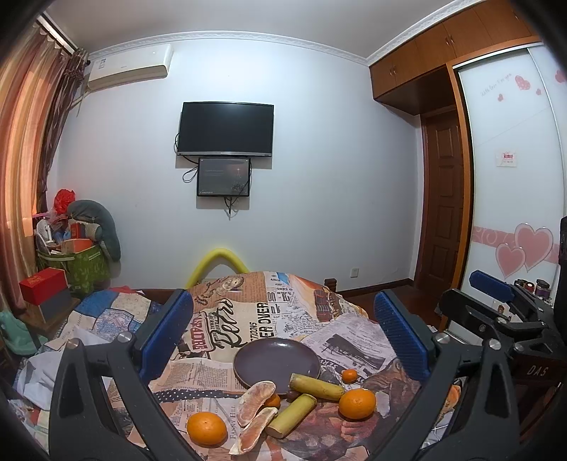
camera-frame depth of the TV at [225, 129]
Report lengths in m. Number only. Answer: 1.48
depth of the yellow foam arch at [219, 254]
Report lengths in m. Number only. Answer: 1.64
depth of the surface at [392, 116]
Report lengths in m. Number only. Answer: 1.95
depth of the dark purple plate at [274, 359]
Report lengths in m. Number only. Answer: 0.45
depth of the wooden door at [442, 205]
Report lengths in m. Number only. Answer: 1.83
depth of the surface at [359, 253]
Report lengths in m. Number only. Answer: 2.04
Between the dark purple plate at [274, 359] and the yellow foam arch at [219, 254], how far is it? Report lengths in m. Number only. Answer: 1.28
